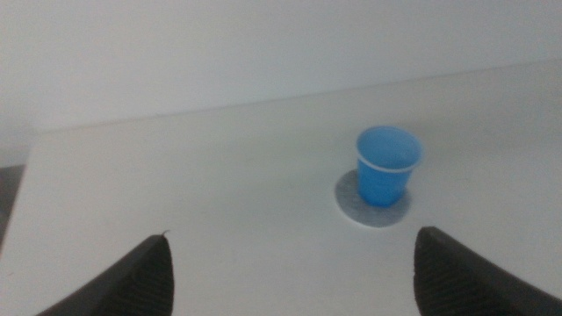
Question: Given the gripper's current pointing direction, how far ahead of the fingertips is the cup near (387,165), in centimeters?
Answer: 30.3 centimeters.

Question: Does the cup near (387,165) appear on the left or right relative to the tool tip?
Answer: Right.

